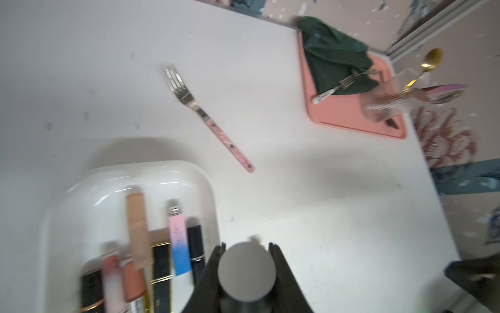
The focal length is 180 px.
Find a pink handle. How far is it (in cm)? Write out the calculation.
Pixel: (223, 137)
Edges: (207, 120), (253, 171)
Size in pixels = sqrt((253 - 207)**2 + (171 - 120)**2) = 69 px
True size ~ 11.6 cm
Depth = focal length * true size / size in pixels = 180 * 11.6 / 69 = 30.3 cm
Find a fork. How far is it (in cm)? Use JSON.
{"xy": [179, 89], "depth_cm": 30.0}
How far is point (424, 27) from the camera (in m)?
0.597
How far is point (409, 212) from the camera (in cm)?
47.2
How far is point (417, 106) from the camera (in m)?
0.405
